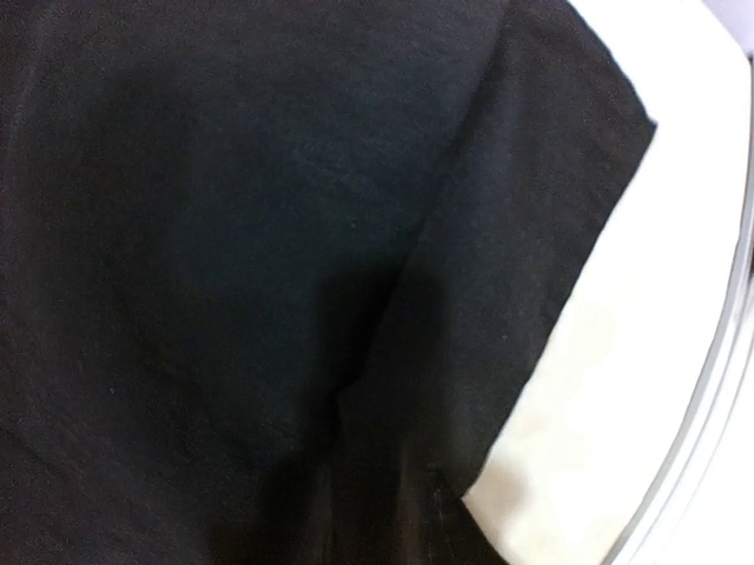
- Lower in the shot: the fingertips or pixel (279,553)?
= pixel (279,553)
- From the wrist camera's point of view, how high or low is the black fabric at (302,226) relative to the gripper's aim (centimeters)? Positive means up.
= 5
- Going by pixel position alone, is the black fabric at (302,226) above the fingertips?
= yes
